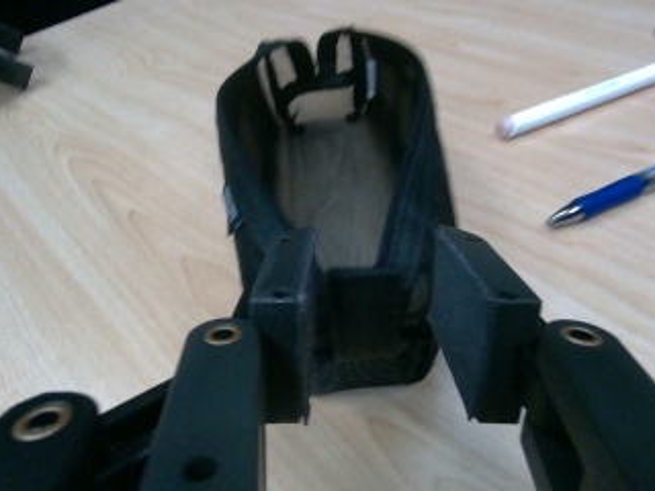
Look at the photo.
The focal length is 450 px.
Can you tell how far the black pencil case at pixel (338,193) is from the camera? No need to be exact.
About 10 in
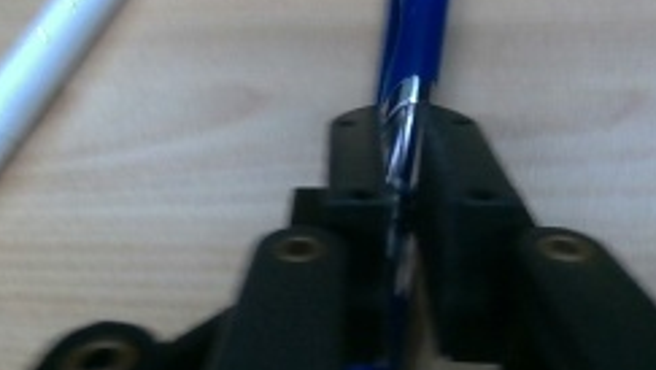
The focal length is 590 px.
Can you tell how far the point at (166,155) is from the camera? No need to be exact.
About 5 in
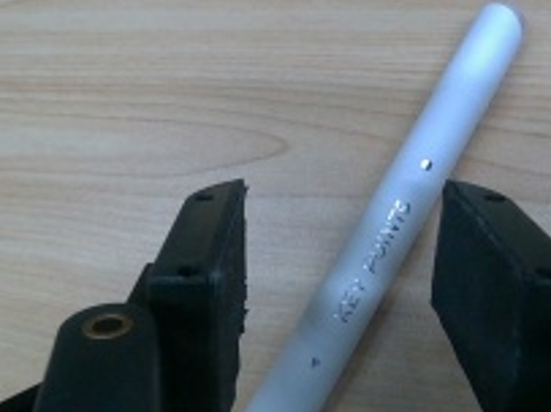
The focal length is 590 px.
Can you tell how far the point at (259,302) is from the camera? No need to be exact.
About 5 in
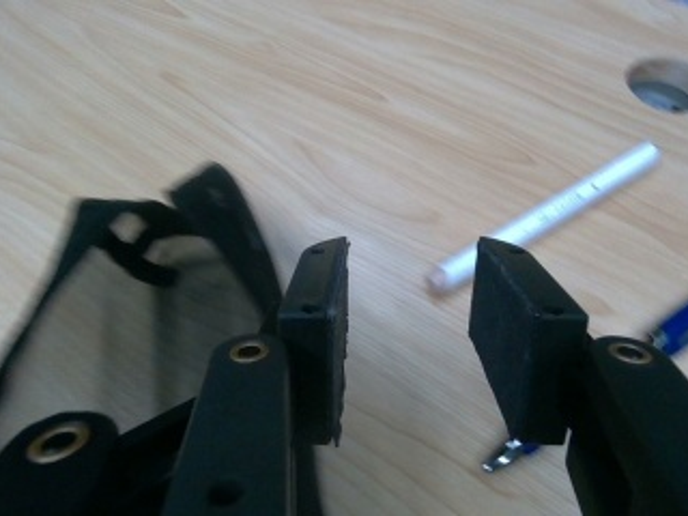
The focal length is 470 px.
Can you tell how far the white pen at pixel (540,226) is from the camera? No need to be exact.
About 9 in
